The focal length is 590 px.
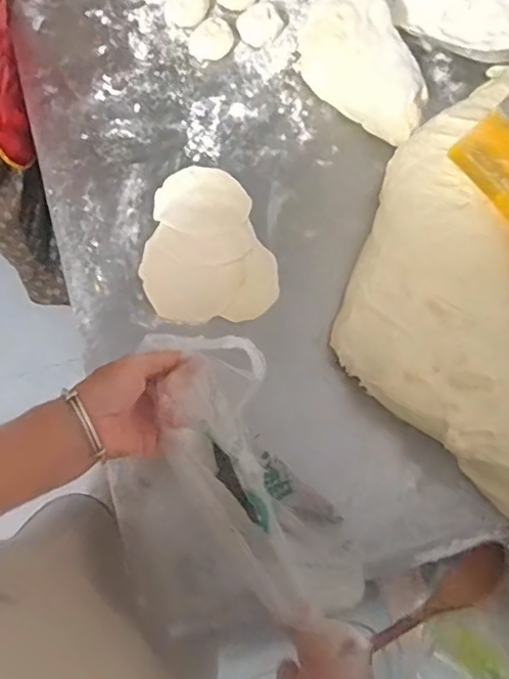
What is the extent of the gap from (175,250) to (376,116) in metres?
0.32

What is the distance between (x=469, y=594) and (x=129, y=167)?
0.61 metres

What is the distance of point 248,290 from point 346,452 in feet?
0.74

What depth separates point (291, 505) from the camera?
0.61m

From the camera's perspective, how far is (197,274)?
72.3 centimetres

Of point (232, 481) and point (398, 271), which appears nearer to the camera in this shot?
point (232, 481)

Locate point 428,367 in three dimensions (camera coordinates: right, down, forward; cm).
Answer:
(18.9, 3.1, 64.7)

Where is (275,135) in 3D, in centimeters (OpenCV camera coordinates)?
(2.8, -27.7, 80.0)

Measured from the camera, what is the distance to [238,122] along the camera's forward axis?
79.6 cm

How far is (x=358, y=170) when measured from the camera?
79.1 centimetres

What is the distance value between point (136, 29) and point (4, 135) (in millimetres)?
279

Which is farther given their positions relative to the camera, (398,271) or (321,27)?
(321,27)

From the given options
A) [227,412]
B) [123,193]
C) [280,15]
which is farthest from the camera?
[280,15]

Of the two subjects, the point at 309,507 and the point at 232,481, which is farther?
the point at 309,507

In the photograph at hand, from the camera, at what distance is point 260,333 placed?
0.72 meters

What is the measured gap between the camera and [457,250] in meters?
0.67

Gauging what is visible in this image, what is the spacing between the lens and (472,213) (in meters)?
0.67

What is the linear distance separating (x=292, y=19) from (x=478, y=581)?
0.76 m

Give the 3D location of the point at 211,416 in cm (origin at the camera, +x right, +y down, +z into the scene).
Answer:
(-3.7, 6.6, 49.7)

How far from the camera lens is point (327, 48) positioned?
31.12 inches

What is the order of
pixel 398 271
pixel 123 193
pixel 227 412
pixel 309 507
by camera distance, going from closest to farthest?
pixel 227 412 < pixel 309 507 < pixel 398 271 < pixel 123 193

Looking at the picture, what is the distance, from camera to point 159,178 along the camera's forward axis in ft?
2.50

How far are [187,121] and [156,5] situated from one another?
20.3cm
